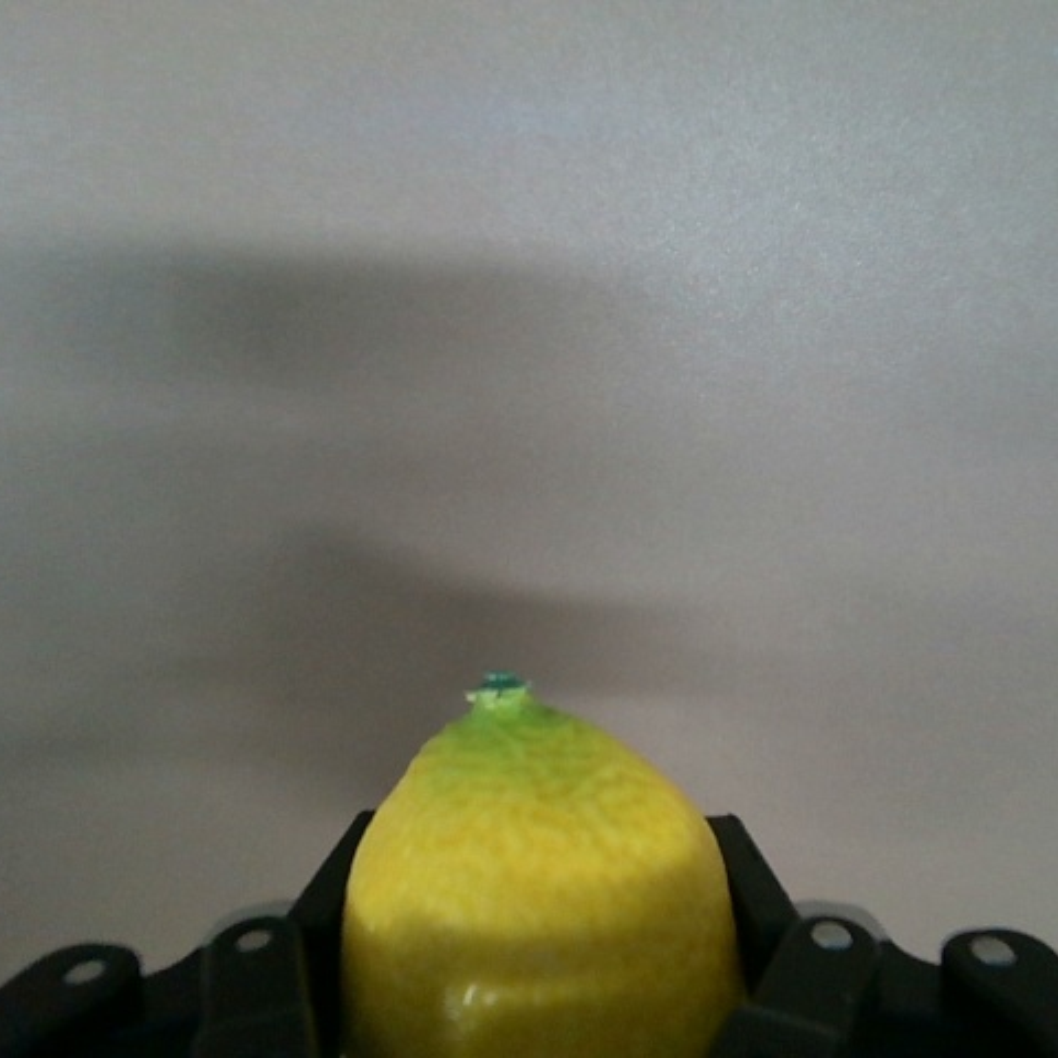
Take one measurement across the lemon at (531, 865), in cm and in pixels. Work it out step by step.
Actual span ≈ 5.1 cm
Edge pixels: (353, 865), (721, 865)
Span in the image = 721 - 353 = 368 px
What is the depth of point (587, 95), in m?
0.201
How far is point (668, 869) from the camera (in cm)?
11.1
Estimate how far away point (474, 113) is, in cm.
20.1
